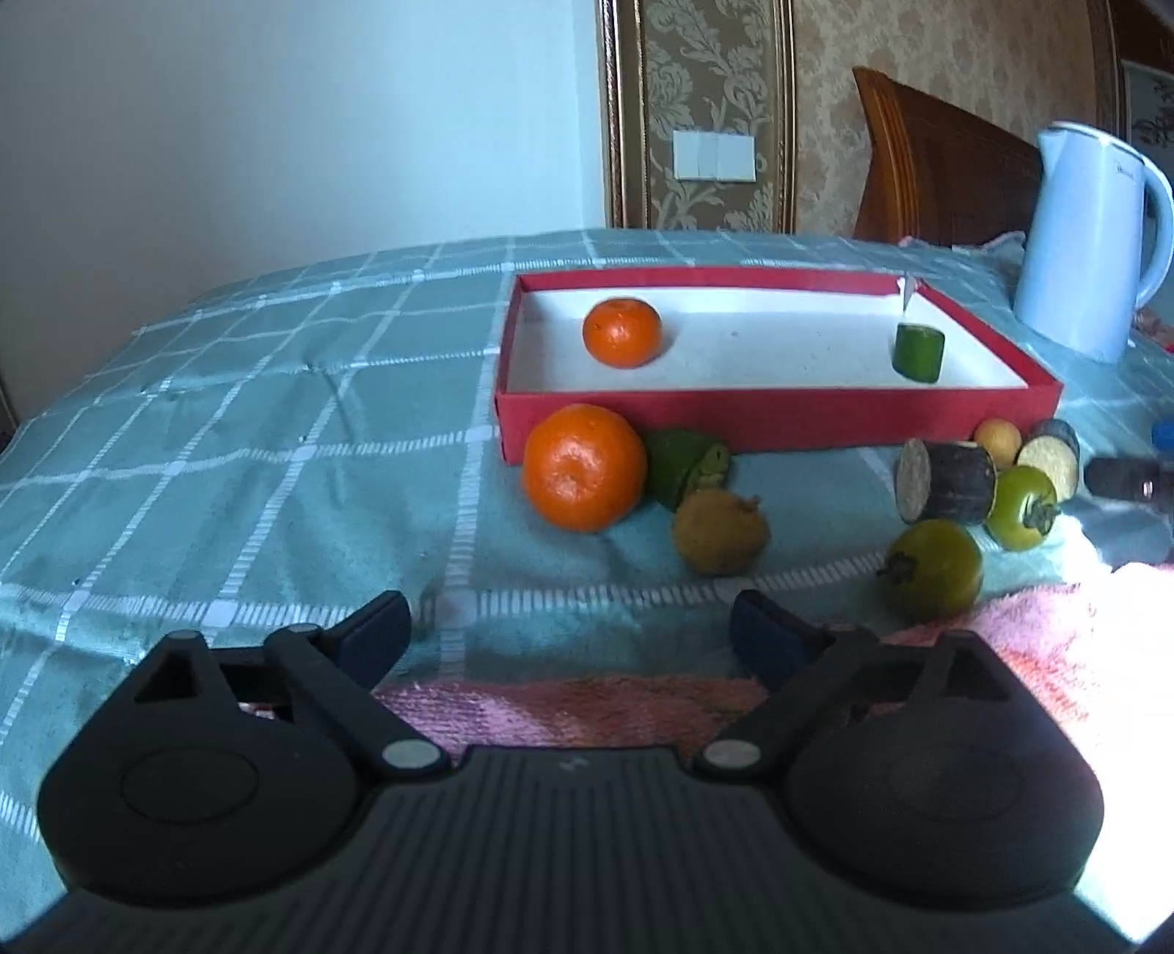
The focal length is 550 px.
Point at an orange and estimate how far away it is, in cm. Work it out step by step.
Position in the image: (585, 461)
Endpoints: (573, 531), (594, 405)
Size in pixels = √((594 - 573)² + (531 - 405)²) = 128 px
True size ≈ 4.3 cm
Depth = focal length · true size / size in pixels = 550 · 4.3 / 128 = 18.5 cm
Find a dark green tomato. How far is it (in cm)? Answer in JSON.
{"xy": [1025, 511], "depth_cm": 15.4}
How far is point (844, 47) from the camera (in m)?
0.819
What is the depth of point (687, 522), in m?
0.170
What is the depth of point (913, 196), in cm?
90.8
